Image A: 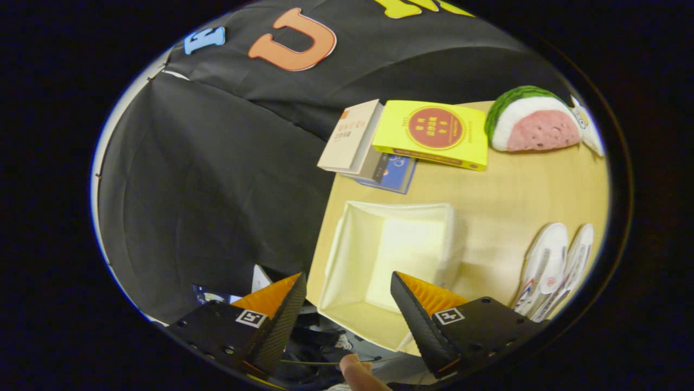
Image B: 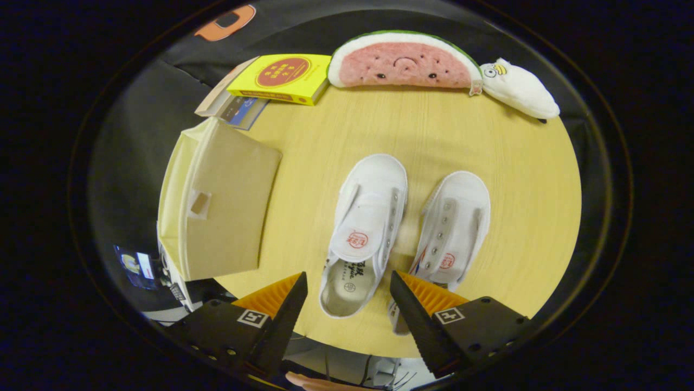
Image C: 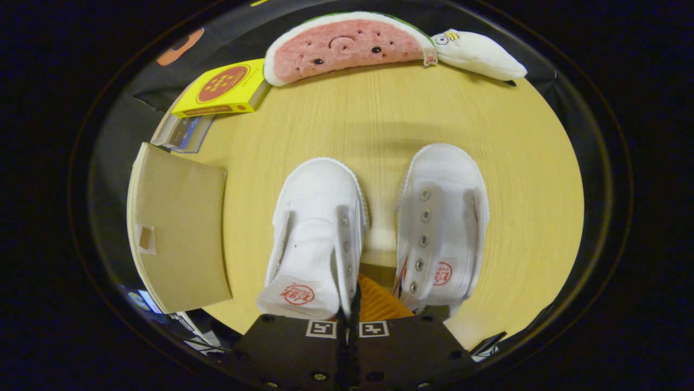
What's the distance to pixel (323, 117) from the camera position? About 21.7 centimeters.
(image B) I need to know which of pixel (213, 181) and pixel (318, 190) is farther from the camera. Pixel (318, 190).
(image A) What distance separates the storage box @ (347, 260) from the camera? About 33.0 centimeters.
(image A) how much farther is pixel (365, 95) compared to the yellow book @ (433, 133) About 21.5 centimeters.
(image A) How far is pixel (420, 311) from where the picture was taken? About 7.6 centimeters.
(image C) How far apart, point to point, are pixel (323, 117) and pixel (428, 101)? About 15.3 centimeters.
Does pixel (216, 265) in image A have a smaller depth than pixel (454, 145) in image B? No.
